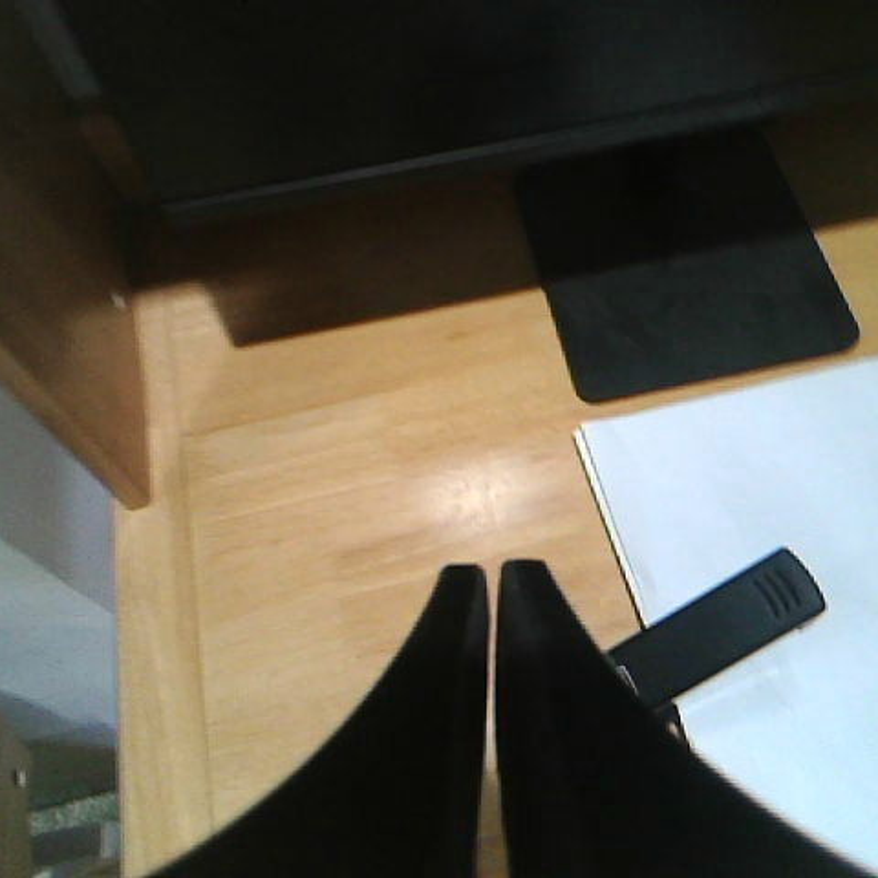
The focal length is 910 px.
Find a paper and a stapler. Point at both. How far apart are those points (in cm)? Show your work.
Paper: pixel (860, 569), depth ≈ 45.9 cm
Stapler: pixel (723, 628), depth ≈ 38.6 cm
Gap across the image ≈ 8.8 cm
Depth gap = 45.9 - 38.6 = 7.3 cm
Distance = √(gap across the image² + depth gap²) = √(8.8² + 7.3²) = 11.4 cm
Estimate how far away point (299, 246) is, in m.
0.586
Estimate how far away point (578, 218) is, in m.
0.578
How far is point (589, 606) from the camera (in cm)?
46.0
